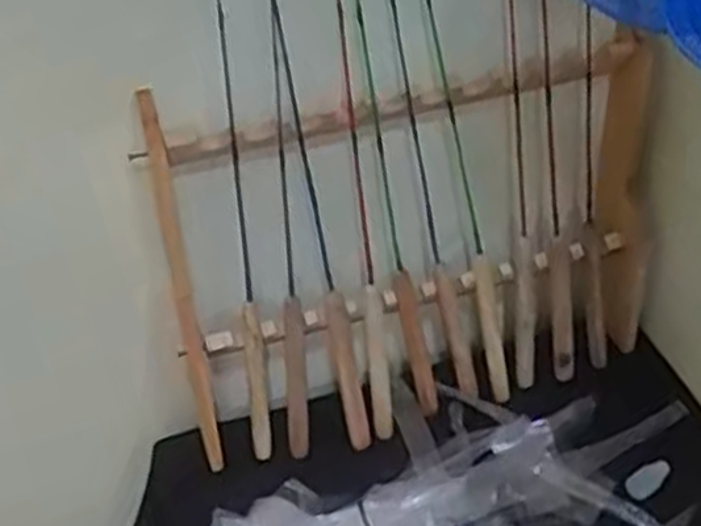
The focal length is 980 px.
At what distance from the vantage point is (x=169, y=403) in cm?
95.2

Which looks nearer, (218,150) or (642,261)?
(218,150)

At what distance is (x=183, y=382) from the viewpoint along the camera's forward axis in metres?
0.936

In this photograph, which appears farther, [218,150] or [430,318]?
[430,318]

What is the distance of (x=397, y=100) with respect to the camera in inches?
34.07

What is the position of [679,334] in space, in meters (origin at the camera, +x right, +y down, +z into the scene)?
(0.339, 0.074, 0.998)

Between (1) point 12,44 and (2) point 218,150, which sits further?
(2) point 218,150

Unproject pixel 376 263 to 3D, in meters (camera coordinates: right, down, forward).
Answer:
(0.025, 0.001, 0.926)

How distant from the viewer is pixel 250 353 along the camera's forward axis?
0.913m

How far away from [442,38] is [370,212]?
0.170 m

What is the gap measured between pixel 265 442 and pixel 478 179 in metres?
0.333

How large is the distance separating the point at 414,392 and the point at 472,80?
323 millimetres

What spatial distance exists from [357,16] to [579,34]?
0.735 ft

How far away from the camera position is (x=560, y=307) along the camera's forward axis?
1.000 meters

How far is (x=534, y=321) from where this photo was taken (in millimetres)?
1002

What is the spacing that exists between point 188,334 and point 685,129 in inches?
19.74

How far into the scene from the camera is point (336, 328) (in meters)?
0.929

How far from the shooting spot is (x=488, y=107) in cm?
90.1

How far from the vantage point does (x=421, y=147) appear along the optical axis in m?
0.898

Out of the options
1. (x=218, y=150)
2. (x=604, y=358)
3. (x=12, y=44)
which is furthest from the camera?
(x=604, y=358)

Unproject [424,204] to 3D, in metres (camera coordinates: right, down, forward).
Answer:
(0.069, -0.055, 0.919)

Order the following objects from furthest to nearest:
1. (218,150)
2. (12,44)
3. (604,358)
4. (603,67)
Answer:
(604,358), (603,67), (218,150), (12,44)
